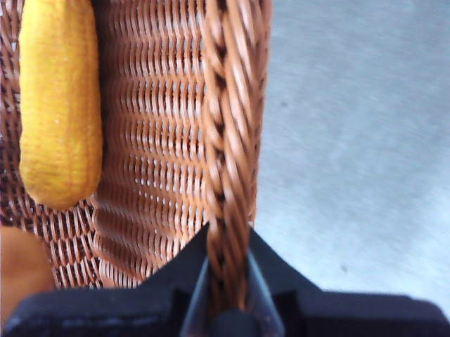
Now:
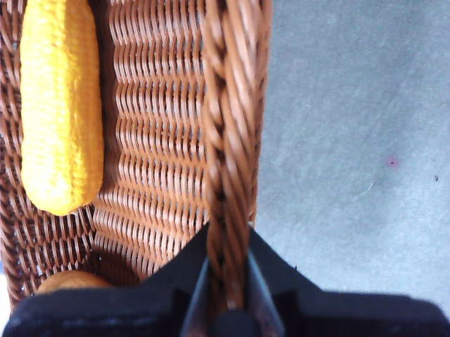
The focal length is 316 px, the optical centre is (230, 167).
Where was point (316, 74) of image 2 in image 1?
[387, 65]
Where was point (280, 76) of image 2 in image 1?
[347, 65]
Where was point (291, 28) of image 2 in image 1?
[364, 14]
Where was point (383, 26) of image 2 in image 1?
out of view
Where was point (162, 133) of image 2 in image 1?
moved
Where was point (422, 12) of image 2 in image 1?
out of view
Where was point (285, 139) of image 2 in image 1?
[345, 132]
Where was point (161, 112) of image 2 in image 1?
moved
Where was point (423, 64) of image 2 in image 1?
out of view
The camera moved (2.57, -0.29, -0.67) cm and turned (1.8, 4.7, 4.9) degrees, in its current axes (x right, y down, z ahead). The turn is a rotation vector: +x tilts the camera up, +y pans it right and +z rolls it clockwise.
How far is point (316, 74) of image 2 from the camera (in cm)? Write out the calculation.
Match in image 1: (387, 65)
Lens distortion: small
Without the rotation = (387, 65) rotated by (-1.8, -4.7, -4.9) degrees = (346, 68)
Disparity in x = 346 − 316 = 30 px
Pixels from centre = 346 − 230 = 116 px
Depth = (focal length × move right − pixels from centre × move ahead) ÷ disparity = (316 × 2.57 − 116 × (-0.67)) ÷ 30 = (812.12 − (-77.72)) ÷ 30 = 889.84 ÷ 30 = 29.7 cm
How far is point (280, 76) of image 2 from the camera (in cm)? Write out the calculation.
Match in image 1: (347, 65)
Lens distortion: small
Without the rotation = (347, 65) rotated by (-1.8, -4.7, -4.9) degrees = (309, 70)
Disparity in x = 309 − 280 = 29 px
Pixels from centre = 309 − 230 = 79 px
Depth = (focal length × move right − pixels from centre × move ahead) ÷ disparity = (316 × 2.57 − 79 × (-0.67)) ÷ 29 = (812.12 − (-52.93)) ÷ 29 = 865.05 ÷ 29 = 29.8 cm
